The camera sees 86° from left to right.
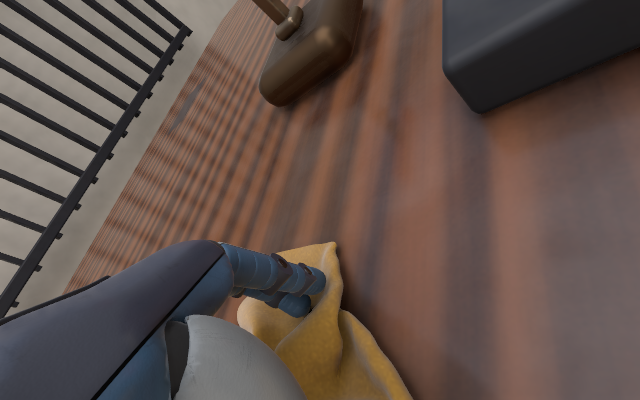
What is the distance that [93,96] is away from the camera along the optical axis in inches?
89.48

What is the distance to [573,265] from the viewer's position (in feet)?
0.37

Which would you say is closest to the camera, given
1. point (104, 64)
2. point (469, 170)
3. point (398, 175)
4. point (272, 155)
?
point (469, 170)

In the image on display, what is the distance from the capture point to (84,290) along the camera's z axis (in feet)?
0.26

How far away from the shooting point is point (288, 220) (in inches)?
10.29

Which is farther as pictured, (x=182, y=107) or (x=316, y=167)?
(x=182, y=107)

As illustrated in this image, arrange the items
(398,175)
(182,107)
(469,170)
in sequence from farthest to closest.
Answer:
(182,107) > (398,175) > (469,170)

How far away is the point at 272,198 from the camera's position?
11.81 inches

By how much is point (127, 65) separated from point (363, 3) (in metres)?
2.66

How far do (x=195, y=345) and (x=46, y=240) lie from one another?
2160 millimetres

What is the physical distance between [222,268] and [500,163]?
0.409ft

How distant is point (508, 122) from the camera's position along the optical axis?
0.16m

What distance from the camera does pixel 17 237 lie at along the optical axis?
5.984 ft

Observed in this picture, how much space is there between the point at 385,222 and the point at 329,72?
0.20 meters

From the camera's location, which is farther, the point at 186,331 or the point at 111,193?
the point at 111,193

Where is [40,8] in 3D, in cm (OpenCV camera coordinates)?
(-177.2, -121.4, 219.2)

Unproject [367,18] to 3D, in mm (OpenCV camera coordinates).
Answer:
(48, -182, 346)

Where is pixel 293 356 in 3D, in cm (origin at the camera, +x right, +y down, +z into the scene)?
(-1.2, 6.8, 15.1)

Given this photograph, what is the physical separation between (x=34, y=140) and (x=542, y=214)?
2.56 meters

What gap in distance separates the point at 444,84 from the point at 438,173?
66 millimetres

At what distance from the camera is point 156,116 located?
254.0 centimetres

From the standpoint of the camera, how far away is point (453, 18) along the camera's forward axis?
0.17m

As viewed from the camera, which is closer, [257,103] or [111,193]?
[257,103]
